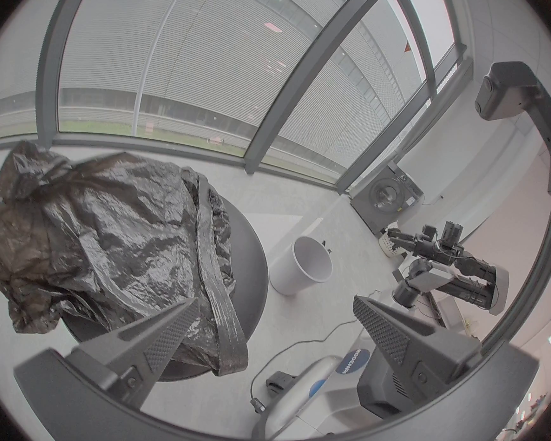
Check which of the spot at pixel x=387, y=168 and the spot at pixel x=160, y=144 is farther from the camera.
the spot at pixel x=387, y=168
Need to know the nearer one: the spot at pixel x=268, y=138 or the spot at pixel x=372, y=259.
the spot at pixel x=268, y=138
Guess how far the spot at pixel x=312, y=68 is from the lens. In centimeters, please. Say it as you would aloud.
seventy-six centimetres
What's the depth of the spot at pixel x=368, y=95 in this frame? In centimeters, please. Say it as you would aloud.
one hundred nineteen centimetres
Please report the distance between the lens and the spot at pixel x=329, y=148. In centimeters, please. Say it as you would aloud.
one hundred sixty-two centimetres
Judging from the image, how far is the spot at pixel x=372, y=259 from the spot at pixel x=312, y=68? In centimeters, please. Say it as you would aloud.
one hundred seventy-three centimetres
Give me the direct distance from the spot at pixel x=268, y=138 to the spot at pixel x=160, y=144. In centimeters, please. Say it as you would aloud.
seventy-five centimetres
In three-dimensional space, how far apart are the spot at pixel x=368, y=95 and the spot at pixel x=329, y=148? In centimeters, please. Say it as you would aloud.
sixty-seven centimetres
